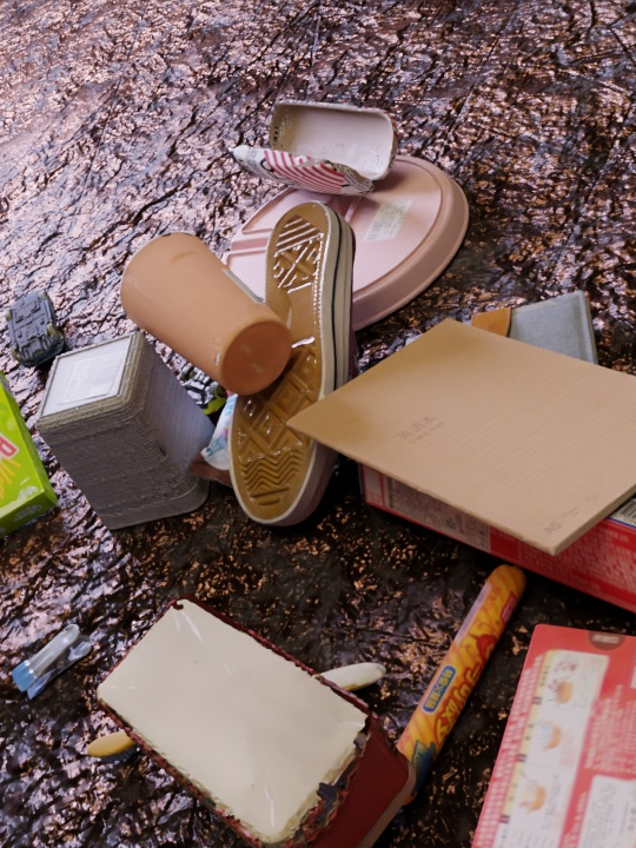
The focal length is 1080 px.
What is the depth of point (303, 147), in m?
0.909
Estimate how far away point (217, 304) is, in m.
0.710
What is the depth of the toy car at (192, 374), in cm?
86.3
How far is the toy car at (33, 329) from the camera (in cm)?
103.5
